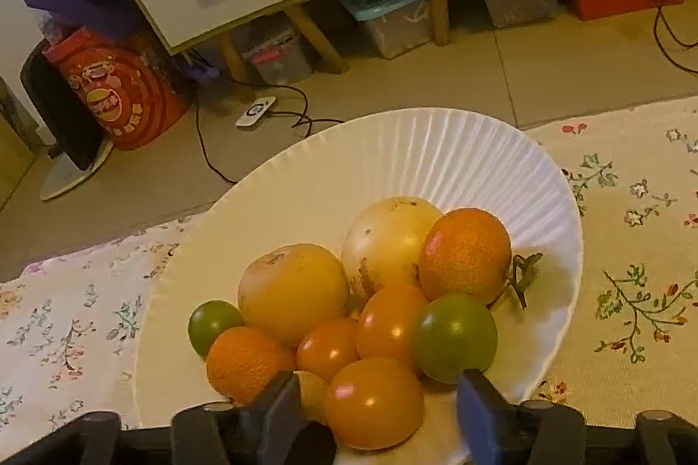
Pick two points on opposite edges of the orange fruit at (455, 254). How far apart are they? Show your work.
Real size ≈ 3.2 cm
Edges: (421, 251), (511, 259)
Size in the image = sqrt((511 - 421)^2 + (259 - 251)^2) = 90 px
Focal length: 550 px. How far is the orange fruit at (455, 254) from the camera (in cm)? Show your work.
Distance from the camera = focal length * real size / size in the image = 550 * 3.2 / 90 = 19.6 cm
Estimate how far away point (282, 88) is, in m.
1.14
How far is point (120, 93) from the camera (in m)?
1.14
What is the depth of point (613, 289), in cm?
21.5
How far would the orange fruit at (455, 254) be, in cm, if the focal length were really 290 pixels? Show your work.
Distance from the camera = focal length * real size / size in the image = 290 * 3.2 / 90 = 10.3 cm
